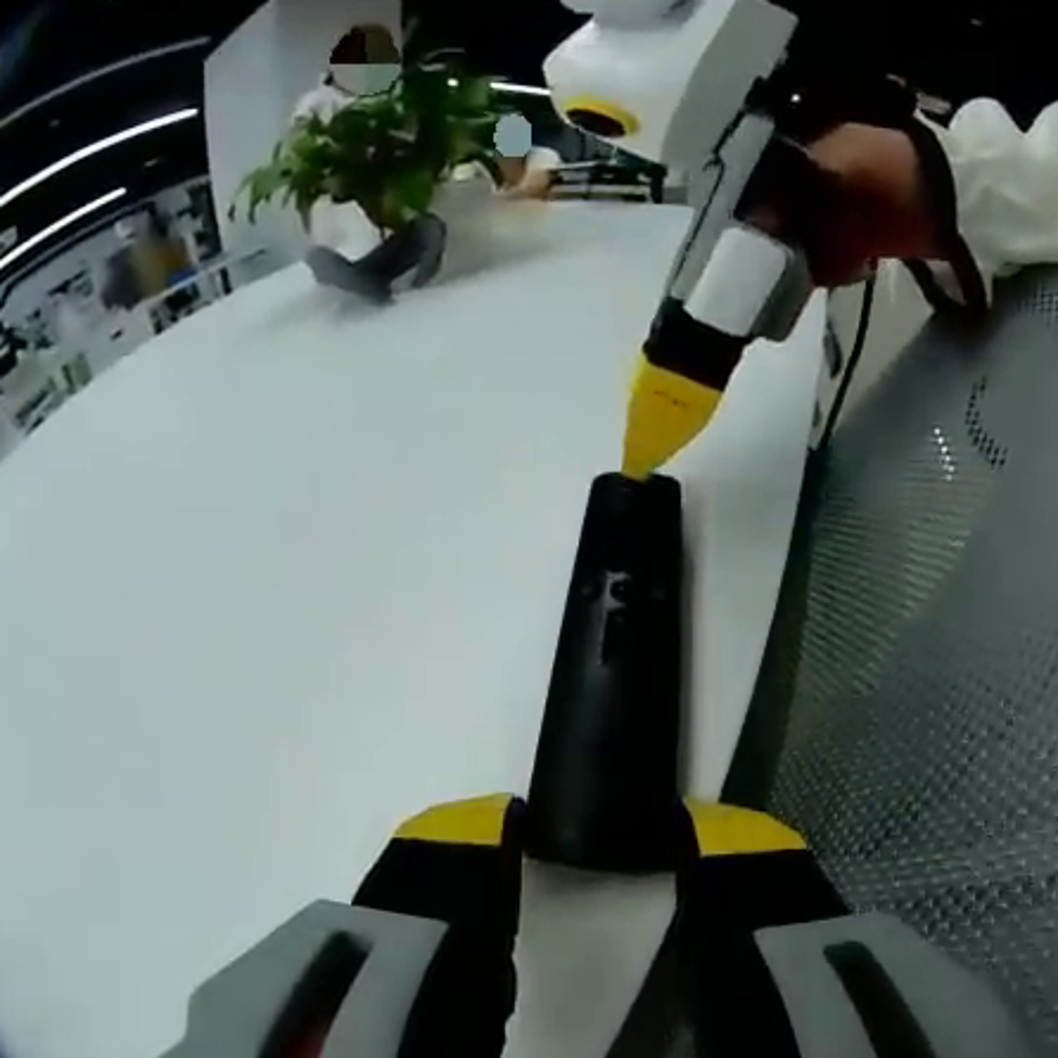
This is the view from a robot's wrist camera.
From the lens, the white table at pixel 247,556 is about 18.9 centimetres away.
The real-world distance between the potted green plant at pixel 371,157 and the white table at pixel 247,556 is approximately 52.6 centimetres.
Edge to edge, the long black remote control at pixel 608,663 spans 3.7 centimetres.
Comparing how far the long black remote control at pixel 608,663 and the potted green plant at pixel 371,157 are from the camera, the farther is the potted green plant.
